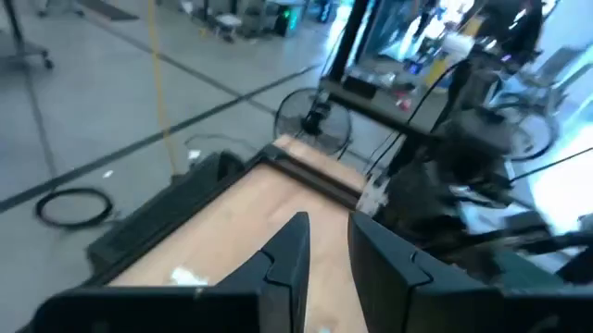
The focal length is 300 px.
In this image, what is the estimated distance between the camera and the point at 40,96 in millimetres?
2112

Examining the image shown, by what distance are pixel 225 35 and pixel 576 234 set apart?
4.262 m

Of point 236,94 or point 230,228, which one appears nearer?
point 230,228

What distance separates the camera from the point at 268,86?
334.3 centimetres

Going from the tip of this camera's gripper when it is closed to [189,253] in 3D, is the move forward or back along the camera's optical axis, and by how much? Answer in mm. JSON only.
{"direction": "forward", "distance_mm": 443}

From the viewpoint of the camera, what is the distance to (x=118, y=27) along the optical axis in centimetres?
346.7

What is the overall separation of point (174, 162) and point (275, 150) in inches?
53.69

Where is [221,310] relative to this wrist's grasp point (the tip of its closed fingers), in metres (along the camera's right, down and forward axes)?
(-0.019, -0.002, -0.074)

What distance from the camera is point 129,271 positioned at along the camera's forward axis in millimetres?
497

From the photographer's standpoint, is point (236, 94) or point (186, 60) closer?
point (236, 94)

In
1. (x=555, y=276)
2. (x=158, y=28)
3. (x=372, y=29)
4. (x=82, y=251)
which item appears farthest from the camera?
(x=158, y=28)

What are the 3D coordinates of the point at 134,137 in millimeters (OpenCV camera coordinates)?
(-1142, -224, 2075)

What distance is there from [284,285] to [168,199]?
1000 mm

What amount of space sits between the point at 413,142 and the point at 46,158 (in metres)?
1.971

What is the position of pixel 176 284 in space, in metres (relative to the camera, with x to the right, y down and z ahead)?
(-0.206, 0.194, 0.501)

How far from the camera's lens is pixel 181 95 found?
2.672m

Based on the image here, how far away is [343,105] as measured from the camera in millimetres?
1014

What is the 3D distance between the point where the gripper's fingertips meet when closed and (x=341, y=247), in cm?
58.1

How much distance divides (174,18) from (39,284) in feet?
13.714

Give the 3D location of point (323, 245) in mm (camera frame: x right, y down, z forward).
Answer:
(54, 166, 655)

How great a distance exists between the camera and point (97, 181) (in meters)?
1.683

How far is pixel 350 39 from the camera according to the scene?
987 mm

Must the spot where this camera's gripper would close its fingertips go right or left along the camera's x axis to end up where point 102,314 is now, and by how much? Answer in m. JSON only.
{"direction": "left", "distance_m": 0.034}

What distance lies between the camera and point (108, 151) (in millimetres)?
1899

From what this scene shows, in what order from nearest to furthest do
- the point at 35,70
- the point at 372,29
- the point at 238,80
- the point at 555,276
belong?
the point at 555,276 < the point at 372,29 < the point at 35,70 < the point at 238,80

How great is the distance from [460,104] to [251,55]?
382.4 cm

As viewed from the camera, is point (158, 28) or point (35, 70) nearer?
point (35, 70)
